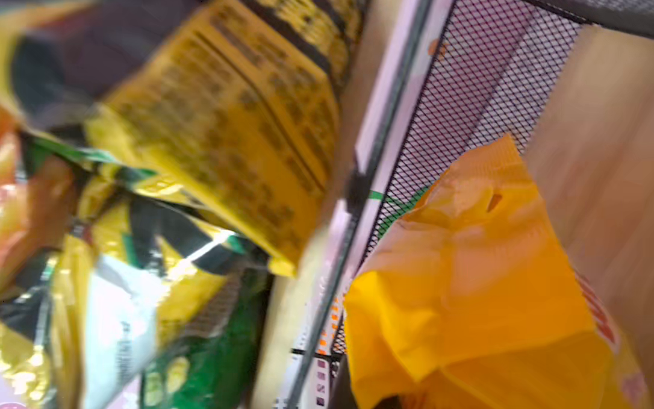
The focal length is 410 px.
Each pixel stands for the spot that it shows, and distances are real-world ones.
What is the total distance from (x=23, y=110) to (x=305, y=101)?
46mm

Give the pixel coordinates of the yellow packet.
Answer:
(483, 326)

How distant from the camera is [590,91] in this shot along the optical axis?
0.21 meters

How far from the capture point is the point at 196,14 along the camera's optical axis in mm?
67

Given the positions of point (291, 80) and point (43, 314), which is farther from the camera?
point (43, 314)

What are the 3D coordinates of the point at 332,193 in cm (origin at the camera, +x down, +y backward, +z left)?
(-0.3, -10.0, -0.2)

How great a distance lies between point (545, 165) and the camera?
0.786 feet

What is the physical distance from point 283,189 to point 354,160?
1.14 inches

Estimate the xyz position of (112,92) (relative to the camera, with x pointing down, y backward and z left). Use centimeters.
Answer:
(-1.6, -6.4, 3.2)

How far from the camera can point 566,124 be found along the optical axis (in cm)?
22.7

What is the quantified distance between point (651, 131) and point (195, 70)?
0.20 m

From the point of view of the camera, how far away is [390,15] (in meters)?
0.09

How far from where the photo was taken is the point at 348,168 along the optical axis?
0.327 feet

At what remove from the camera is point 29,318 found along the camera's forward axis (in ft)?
0.44

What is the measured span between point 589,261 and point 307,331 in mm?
154

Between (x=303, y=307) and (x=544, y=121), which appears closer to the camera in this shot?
(x=303, y=307)

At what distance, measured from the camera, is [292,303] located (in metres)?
0.13

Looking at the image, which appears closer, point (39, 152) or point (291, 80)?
point (291, 80)
